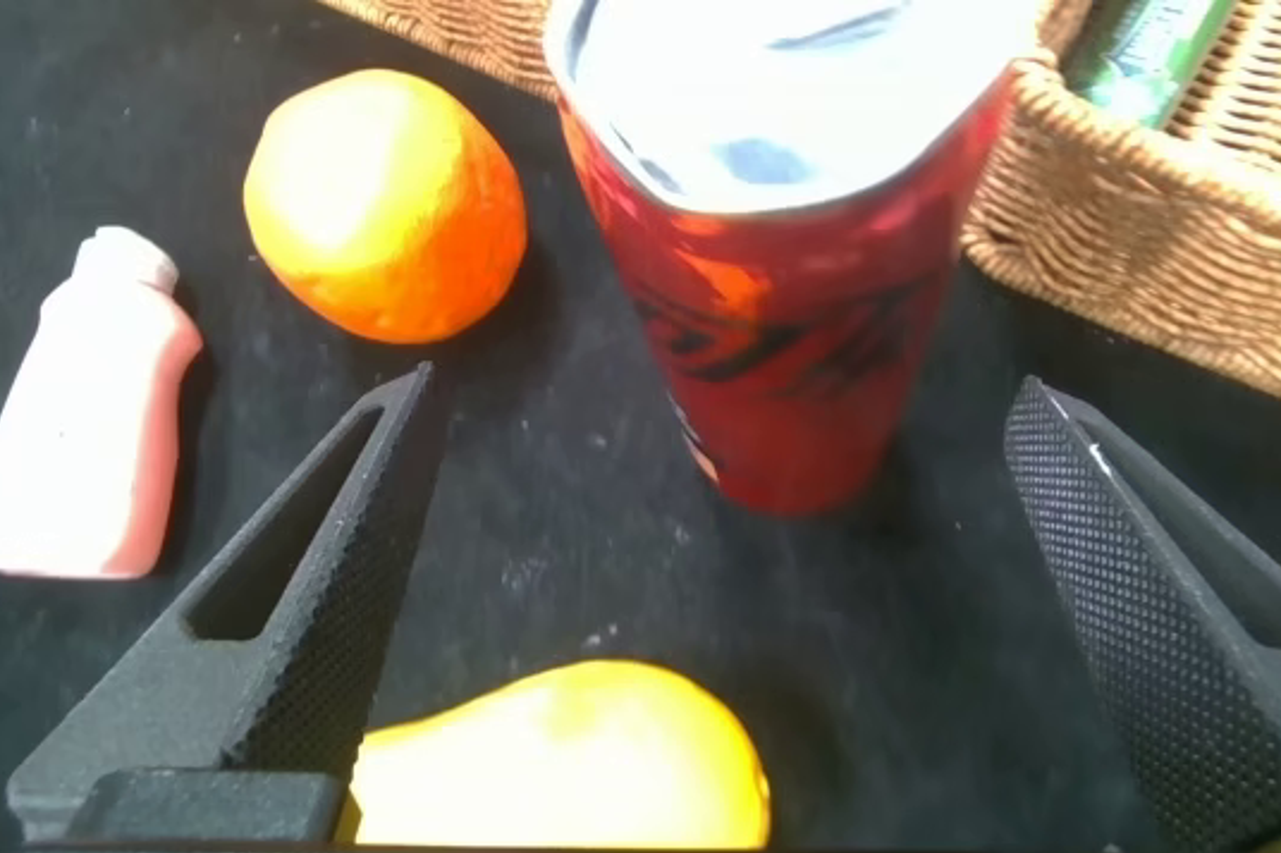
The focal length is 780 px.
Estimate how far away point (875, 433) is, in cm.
16.4
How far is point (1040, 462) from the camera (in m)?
0.116
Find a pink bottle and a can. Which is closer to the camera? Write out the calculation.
Pink bottle: pixel (75, 488), depth ~ 22.5 cm
Can: pixel (785, 290), depth ~ 9.4 cm
Depths: 9.4 < 22.5
Answer: can
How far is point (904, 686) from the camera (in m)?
0.198
